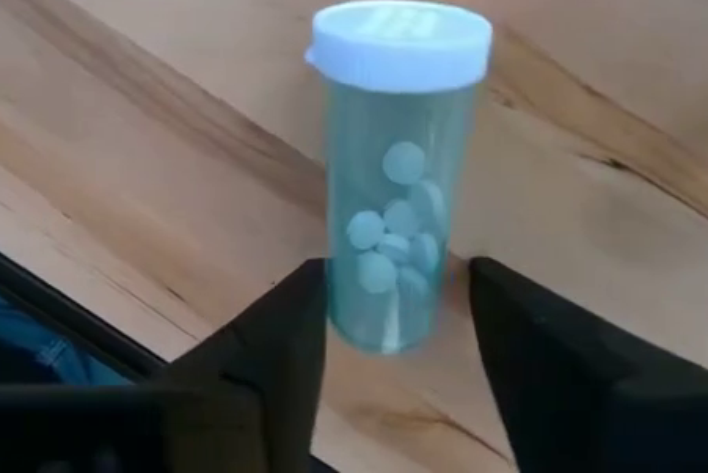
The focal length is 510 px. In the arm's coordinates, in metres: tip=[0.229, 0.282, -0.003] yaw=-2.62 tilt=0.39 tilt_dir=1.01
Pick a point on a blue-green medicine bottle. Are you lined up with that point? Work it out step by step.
Blue-green medicine bottle: pixel (397, 190)
Where the gripper would land: (408, 276)
Gap right in the picture ≈ -0.001 m
Gap up in the picture ≈ 0.026 m
Picture right, in the arm's axes = (cos(yaw), sin(yaw)) = (cos(-2.62), sin(-2.62)) = (-0.867, -0.498)
Picture up, in the arm's axes = (-sin(yaw), cos(yaw)) = (0.498, -0.867)
Move = gap right * picture right + gap up * picture up = -0.001 * (-0.867, -0.498) + 0.026 * (0.498, -0.867) = (0.014, -0.022) m
Target = tip + move = (0.229, 0.282) + (0.014, -0.022) = (0.243, 0.260) m
Length of the move = sqrt(0.014^2 + (-0.022)^2) = 0.026 m
Lined up (within 0.02 m)? 0.026 >= 0.02, so no
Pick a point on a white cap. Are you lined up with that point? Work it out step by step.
White cap: pixel (401, 40)
Where the gripper would land: (408, 276)
Gap right in the picture ≈ 0.000 m
Gap up in the picture ≈ 0.053 m
Picture right, in the arm's axes = (cos(yaw), sin(yaw)) = (cos(-2.62), sin(-2.62)) = (-0.867, -0.498)
Picture up, in the arm's axes = (-sin(yaw), cos(yaw)) = (0.498, -0.867)
Move = gap right * picture right + gap up * picture up = 0.000 * (-0.867, -0.498) + 0.053 * (0.498, -0.867) = (0.026, -0.046) m
Target = tip + move = (0.229, 0.282) + (0.026, -0.046) = (0.255, 0.236) m
Length of the move = sqrt(0.026^2 + (-0.046)^2) = 0.053 m
Lined up (within 0.02 m)? 0.053 >= 0.02, so no
